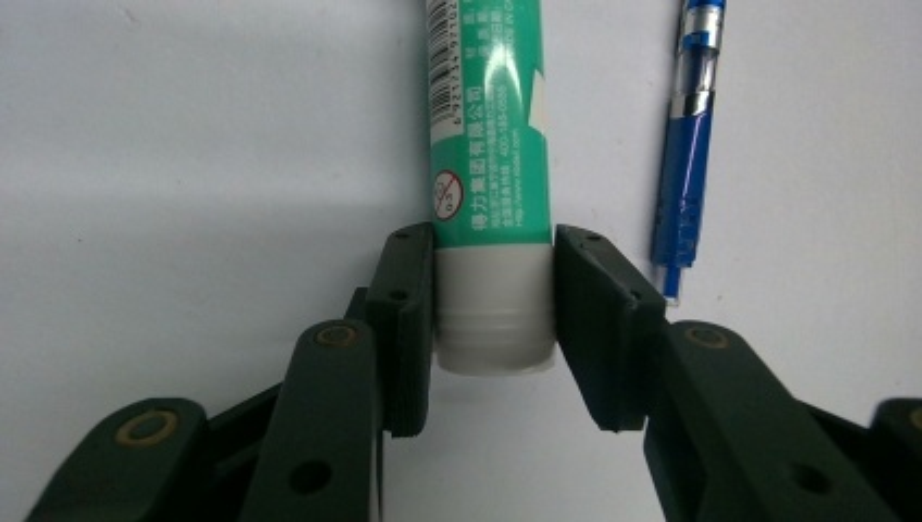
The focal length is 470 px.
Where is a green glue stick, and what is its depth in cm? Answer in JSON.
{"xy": [492, 164], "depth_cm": 8.8}
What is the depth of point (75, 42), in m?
0.084
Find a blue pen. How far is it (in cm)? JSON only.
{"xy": [686, 153], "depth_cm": 13.5}
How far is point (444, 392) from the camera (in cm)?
11.3
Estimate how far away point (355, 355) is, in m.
0.066
